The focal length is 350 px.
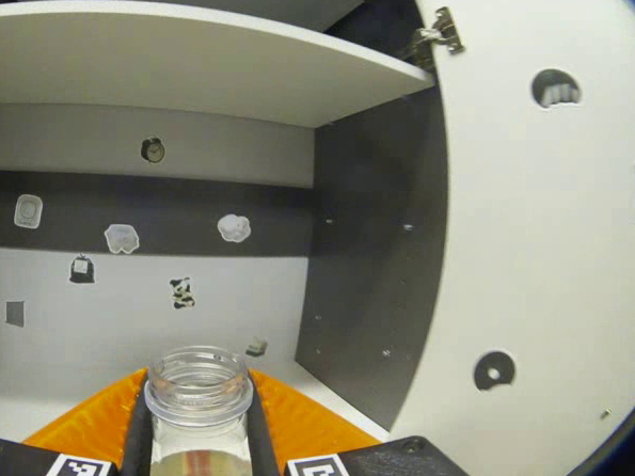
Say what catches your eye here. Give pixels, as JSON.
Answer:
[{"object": "clear glass bottle", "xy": [203, 463]}]

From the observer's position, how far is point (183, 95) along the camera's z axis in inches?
13.77

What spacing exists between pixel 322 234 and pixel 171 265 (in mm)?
221

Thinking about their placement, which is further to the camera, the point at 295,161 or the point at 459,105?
the point at 295,161

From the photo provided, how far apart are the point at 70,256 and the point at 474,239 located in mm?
452

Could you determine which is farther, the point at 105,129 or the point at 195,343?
the point at 195,343

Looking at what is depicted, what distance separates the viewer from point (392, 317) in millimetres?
367

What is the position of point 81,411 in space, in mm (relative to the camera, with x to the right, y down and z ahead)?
(-76, 73, 85)

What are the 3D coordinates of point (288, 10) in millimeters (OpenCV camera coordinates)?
(-8, -362, 388)

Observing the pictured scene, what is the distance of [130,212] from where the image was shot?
0.385 meters

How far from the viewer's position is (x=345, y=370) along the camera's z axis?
430mm

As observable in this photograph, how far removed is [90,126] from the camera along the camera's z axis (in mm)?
342

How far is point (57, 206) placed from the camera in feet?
1.084

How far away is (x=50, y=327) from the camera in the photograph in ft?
1.111

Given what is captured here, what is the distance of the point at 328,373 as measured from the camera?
1.515 ft

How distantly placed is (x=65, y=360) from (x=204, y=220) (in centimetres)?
30.8

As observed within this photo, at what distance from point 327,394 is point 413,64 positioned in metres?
0.476

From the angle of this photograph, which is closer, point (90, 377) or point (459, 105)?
point (459, 105)
